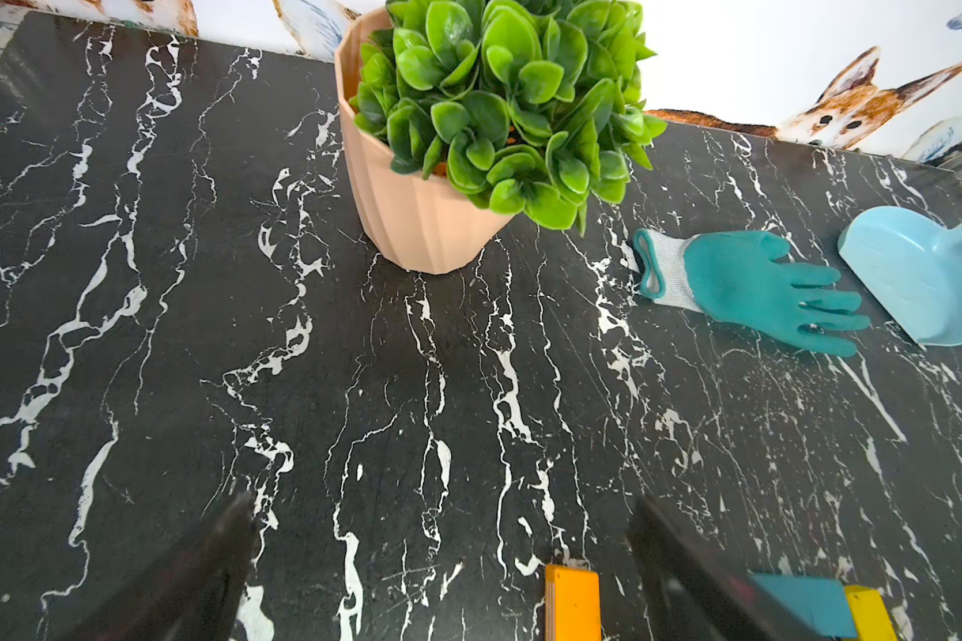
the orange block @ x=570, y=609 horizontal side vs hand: right
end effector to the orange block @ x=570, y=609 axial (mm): 61
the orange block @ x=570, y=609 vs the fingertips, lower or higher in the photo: lower
